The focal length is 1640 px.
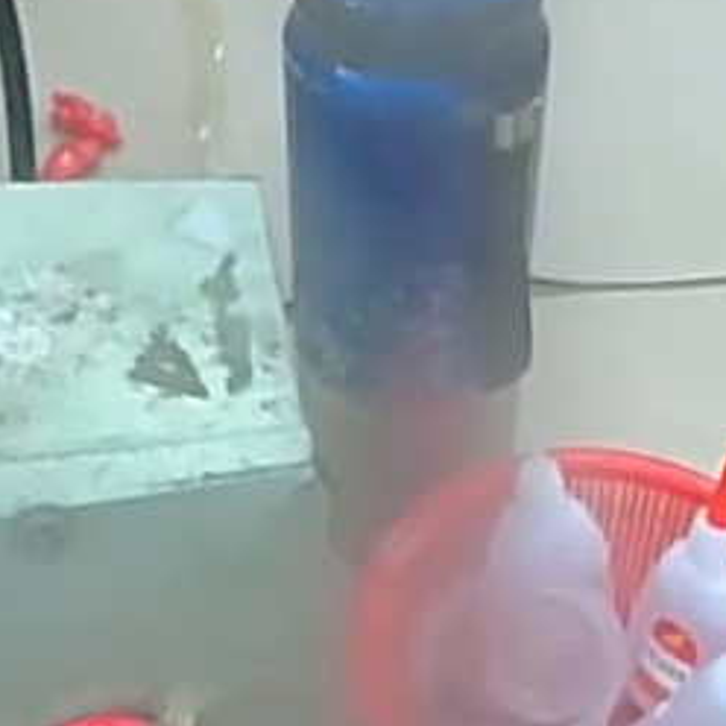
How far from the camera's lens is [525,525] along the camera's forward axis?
0.54 m

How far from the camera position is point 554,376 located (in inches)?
28.81

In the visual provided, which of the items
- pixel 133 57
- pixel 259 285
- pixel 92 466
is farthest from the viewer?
pixel 133 57

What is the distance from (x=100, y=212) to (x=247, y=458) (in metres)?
0.07

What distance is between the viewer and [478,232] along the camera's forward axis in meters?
0.50

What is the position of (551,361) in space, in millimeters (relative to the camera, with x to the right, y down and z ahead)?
(84, 0, 732)

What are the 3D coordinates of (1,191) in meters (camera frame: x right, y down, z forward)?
(-0.071, -0.034, 0.332)

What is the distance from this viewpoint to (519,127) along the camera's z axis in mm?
473

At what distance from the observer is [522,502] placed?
0.55 m

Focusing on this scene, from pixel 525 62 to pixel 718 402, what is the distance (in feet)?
1.00

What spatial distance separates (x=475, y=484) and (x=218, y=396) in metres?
0.27

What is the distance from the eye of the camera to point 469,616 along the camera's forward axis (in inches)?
20.71

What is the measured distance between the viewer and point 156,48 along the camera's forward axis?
84.6cm

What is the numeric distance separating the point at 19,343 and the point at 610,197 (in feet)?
1.80

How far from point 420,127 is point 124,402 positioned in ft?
0.66

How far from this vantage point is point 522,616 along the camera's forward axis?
526 mm

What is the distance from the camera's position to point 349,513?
1.886ft

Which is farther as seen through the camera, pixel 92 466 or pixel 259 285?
pixel 259 285

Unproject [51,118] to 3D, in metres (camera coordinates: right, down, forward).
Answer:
(-0.146, -0.115, 0.781)

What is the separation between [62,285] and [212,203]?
36 millimetres

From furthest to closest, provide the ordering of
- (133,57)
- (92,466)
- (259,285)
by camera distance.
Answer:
(133,57) → (259,285) → (92,466)

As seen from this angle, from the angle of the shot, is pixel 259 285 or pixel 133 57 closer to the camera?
pixel 259 285
